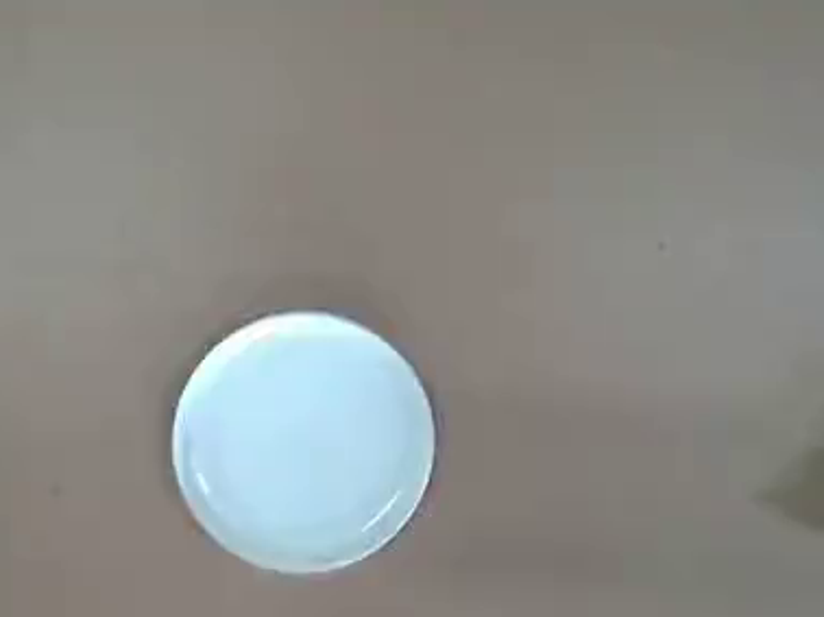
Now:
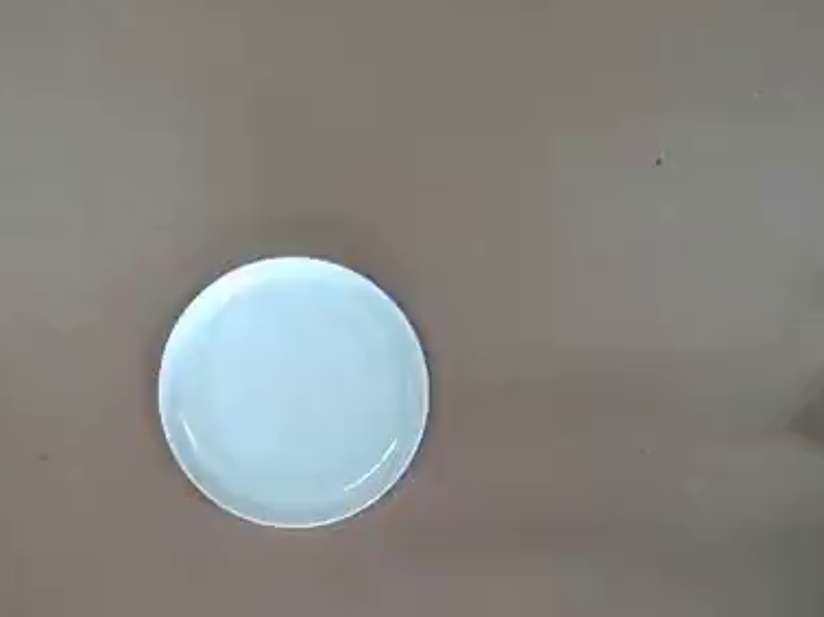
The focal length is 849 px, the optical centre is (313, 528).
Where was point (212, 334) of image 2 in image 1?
[228, 381]
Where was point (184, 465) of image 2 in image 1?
[193, 507]
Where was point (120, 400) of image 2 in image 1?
[134, 438]
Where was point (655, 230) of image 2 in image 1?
[653, 308]
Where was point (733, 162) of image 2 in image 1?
[729, 251]
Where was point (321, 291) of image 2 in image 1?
[336, 347]
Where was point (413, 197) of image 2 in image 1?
[428, 263]
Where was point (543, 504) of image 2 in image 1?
[535, 560]
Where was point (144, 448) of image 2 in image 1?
[154, 485]
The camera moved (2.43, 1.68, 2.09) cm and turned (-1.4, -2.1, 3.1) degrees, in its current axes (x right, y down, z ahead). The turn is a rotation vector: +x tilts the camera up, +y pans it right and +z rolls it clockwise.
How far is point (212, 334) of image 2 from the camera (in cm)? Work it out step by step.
Match in image 1: (228, 381)
Lens distortion: small
With the camera's turn undone = (228, 381) rotated by (1.4, 2.1, -3.1) degrees = (251, 364)
Parallax in x = 251 - 212 = 39 px
Pixels from centre = 251 - 313 = -62 px
Depth = (focal length × move right - pixels from centre × move ahead) / parallax = (849 × 2.43 - (-62) × 2.09) / 39 = (2063.07 - (-129.58)) / 39 = 2192.65 / 39 = 56.2 cm
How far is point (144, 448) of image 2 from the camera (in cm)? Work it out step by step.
Match in image 1: (154, 485)
Lens distortion: small
With the camera's turn undone = (154, 485) rotated by (1.4, 2.1, -3.1) degrees = (183, 472)
Parallax in x = 183 - 144 = 39 px
Pixels from centre = 183 - 313 = -130 px
Depth = (focal length × move right - pixels from centre × move ahead) / parallax = (849 × 2.43 - (-130) × 2.09) / 39 = (2063.07 - (-271.7)) / 39 = 2334.77 / 39 = 59.9 cm
